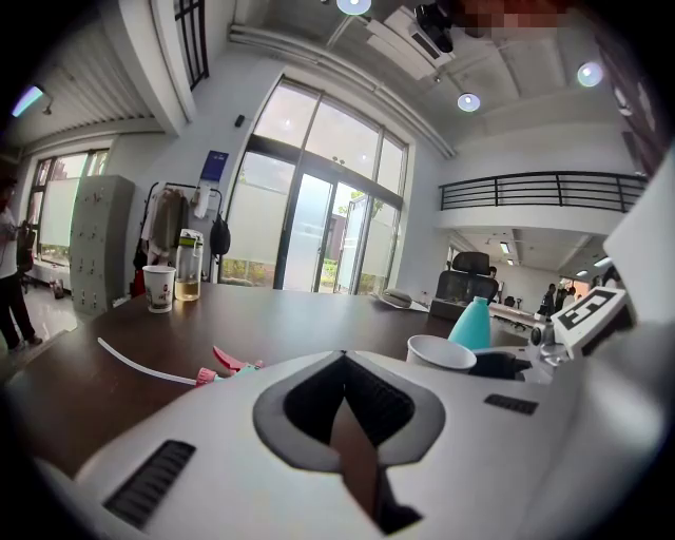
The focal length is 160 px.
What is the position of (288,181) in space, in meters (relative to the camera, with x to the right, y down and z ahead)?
(-0.861, -1.504, 2.410)

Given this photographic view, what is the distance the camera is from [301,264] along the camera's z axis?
2.74 metres

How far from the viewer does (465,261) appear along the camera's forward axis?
1.12 metres

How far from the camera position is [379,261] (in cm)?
351.1

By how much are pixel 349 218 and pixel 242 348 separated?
343.8 cm

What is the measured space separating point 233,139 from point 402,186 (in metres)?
3.53

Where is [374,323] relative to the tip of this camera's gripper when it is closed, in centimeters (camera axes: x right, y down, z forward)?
(9.4, 9.8, 33.3)

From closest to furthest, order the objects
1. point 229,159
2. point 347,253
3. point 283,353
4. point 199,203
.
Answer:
point 283,353, point 199,203, point 229,159, point 347,253

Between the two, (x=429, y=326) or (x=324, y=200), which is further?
(x=324, y=200)

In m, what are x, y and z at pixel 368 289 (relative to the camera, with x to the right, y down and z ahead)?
(0.646, 0.413, 3.506)

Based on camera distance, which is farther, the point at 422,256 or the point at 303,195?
the point at 422,256

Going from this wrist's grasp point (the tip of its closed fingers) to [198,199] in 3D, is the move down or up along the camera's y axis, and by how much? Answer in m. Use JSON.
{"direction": "up", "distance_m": 0.910}

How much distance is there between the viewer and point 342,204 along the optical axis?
10.322 ft

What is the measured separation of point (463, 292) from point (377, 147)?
11.688ft

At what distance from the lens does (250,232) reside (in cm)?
228.3

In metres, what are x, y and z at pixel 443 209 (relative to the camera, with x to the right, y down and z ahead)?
(2.808, -1.675, 3.712)

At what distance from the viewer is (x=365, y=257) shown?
3318mm

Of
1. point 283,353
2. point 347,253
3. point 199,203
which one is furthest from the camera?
point 347,253

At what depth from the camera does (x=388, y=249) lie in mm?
3595

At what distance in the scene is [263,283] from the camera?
2.52 metres

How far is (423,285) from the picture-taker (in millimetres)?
3909

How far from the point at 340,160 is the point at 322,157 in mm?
373

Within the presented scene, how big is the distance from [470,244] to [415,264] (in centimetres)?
275.2

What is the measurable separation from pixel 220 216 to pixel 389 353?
7.215ft

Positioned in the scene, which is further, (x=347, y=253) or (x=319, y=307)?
(x=347, y=253)

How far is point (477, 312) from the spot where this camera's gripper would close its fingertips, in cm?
26.1

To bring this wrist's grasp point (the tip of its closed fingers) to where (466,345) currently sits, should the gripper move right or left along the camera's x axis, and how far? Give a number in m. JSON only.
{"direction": "right", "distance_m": 0.210}
